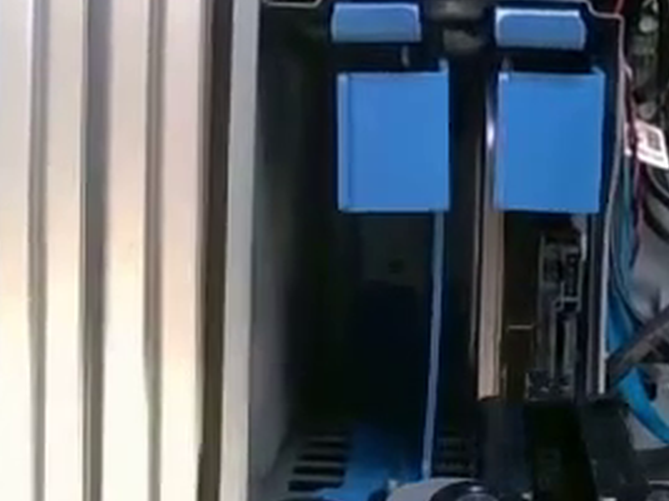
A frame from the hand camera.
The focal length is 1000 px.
As far as I can tell, the spot at 134,181 is thirty-four centimetres from the camera.
The camera is separated from the spot at 146,444 by thirty-five centimetres.
As far as I can tell, the spot at 367,103 is eighteen centimetres from the camera.
